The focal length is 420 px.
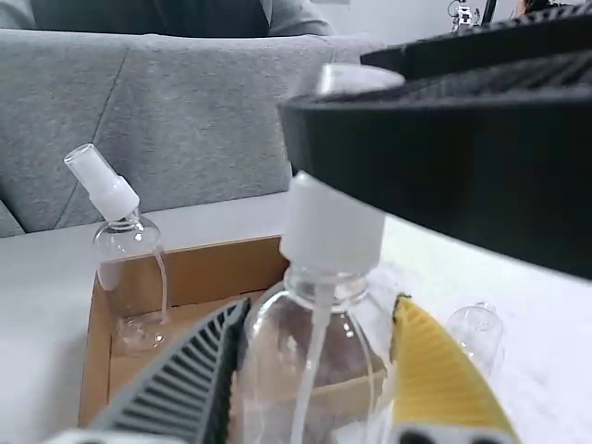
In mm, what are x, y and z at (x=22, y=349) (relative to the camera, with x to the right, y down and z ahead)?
(-198, 91, 302)

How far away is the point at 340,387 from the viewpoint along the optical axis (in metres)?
0.10

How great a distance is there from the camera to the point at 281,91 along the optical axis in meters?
0.48

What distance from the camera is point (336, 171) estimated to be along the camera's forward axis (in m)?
0.07

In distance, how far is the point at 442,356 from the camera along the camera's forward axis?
0.10 m

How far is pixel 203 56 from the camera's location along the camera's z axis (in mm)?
431

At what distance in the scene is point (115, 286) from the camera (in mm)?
290

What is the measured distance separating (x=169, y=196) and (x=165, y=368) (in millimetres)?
416

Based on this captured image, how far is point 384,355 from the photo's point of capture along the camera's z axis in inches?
4.15

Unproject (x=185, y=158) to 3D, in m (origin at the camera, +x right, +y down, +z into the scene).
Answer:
(-0.125, -0.073, 0.469)

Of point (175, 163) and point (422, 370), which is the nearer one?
point (422, 370)

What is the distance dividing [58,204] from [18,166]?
5.4cm

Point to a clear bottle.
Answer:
(314, 355)

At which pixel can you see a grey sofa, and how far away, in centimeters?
(186, 121), 45.2 centimeters

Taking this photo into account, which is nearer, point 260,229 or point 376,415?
point 376,415

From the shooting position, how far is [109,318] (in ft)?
0.97

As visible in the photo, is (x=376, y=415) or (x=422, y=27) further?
(x=422, y=27)

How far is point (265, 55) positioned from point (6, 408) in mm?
390
